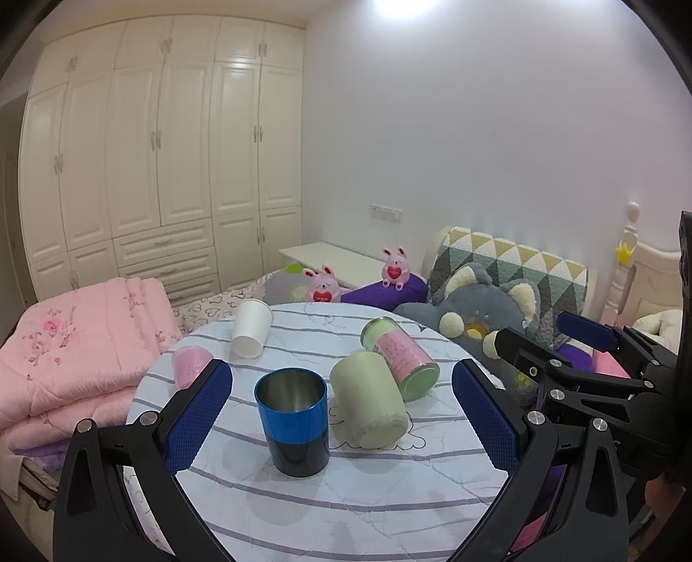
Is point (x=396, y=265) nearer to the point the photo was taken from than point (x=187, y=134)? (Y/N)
Y
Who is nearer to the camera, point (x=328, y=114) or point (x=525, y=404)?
point (x=525, y=404)
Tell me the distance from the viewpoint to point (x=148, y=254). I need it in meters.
1.53 meters
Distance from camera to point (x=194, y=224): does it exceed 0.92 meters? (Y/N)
Y
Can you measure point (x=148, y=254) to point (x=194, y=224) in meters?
0.41 meters
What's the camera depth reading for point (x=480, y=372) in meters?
0.09 meters
